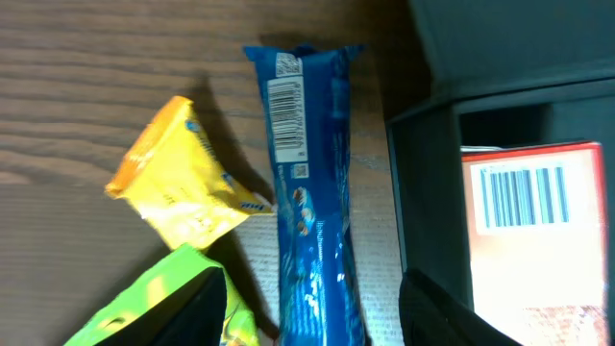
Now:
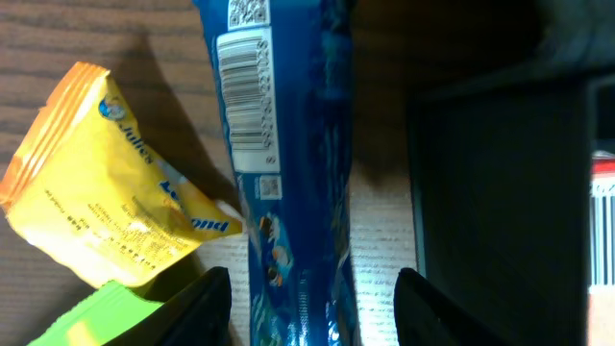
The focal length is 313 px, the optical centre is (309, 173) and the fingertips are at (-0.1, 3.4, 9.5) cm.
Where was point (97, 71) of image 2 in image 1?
[183, 101]
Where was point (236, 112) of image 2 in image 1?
[279, 125]
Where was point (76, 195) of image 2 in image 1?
[171, 180]
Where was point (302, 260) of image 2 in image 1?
[320, 216]
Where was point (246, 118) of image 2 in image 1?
[286, 129]
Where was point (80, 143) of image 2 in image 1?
[172, 147]
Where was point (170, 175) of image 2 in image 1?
[225, 171]
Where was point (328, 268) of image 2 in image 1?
[336, 222]
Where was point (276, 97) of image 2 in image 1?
[305, 116]
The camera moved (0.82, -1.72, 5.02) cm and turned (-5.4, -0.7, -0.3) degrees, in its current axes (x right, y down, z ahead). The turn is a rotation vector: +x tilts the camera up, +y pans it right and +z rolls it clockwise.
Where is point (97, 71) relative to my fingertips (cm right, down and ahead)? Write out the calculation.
Same point in image 1: (183, 101)
Lens distortion: small
With the camera's turn undone = (183, 101) rotated by (5.4, 0.7, 0.3) degrees = (185, 69)
Parallax in x = 185 - 97 = 88 px
Pixels from centre = 185 - 309 = -124 px
Depth = (focal length · move right - pixels from centre · move ahead) / parallax = (313 · 0.82 - (-124) · 5.02) / 88 = (256.66 - (-622.48)) / 88 = 879.14 / 88 = 10.0 cm
Right of the camera = (x - centre x) · depth / focal length = (97 - 309) · 10.0 / 313 = -6.8 cm
Down from the camera = (y - centre y) · depth / focal length = (71 - 173) · 10.0 / 313 = -3.3 cm
Offset = (right, down, depth) - fingertips = (-6.8, -3.3, 10.0) - (-0.1, 3.4, 9.5) = (-6.7, -6.7, 0.5) cm
Between the fingers? no
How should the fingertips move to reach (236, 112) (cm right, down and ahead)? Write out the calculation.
Same point in image 1: (279, 125)
Lens distortion: small
With the camera's turn undone = (279, 125) rotated by (5.4, 0.7, 0.3) degrees = (283, 94)
Parallax in x = 283 - 236 = 47 px
Pixels from centre = 283 - 309 = -26 px
Depth = (focal length · move right - pixels from centre · move ahead) / parallax = (313 · 0.82 - (-26) · 5.02) / 47 = (256.66 - (-130.52)) / 47 = 387.18 / 47 = 8.2 cm
Right of the camera = (x - centre x) · depth / focal length = (236 - 309) · 8.2 / 313 = -1.9 cm
Down from the camera = (y - centre y) · depth / focal length = (112 - 173) · 8.2 / 313 = -1.6 cm
Offset = (right, down, depth) - fingertips = (-1.9, -1.6, 8.2) - (-0.1, 3.4, 9.5) = (-1.8, -5.0, -1.3) cm
Between the fingers? no
